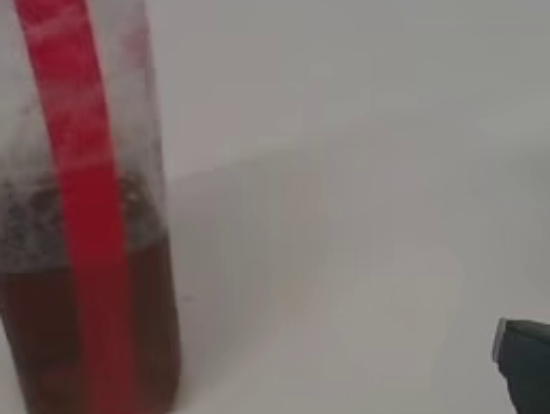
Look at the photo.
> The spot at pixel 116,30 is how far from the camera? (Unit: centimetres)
Approximately 16.0 cm
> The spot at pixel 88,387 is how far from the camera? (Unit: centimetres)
Approximately 20.4 cm
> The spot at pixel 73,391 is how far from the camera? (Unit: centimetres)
Approximately 20.4 cm
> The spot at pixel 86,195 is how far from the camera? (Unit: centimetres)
Approximately 17.6 cm
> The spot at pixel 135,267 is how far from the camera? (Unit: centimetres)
Approximately 19.0 cm
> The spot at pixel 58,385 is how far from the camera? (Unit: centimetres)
Approximately 20.2 cm
